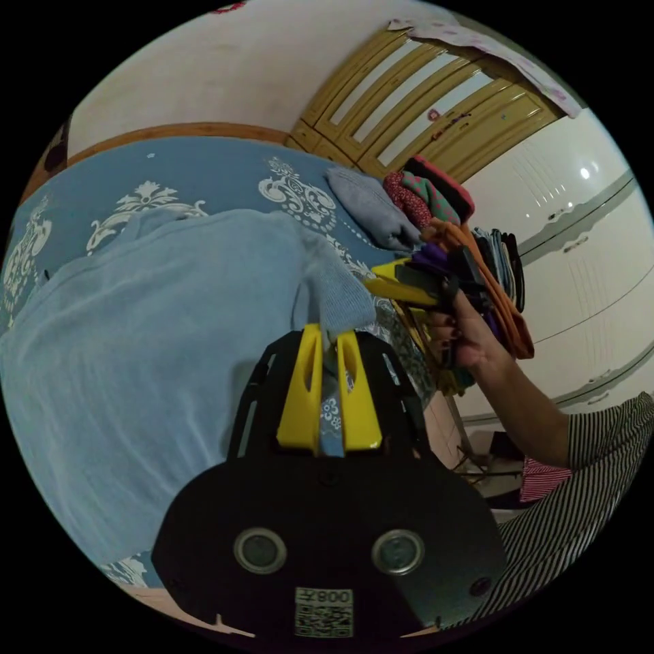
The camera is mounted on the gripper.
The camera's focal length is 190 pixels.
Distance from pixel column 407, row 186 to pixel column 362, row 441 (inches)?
Looks like 43in.
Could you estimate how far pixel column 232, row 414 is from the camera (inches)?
Close to 9in.
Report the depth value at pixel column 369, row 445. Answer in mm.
Close to 61mm.
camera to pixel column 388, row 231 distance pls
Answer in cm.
The camera is 59cm from pixel column 388, row 231.
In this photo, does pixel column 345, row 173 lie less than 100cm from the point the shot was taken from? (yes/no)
yes
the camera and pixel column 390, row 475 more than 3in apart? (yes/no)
no
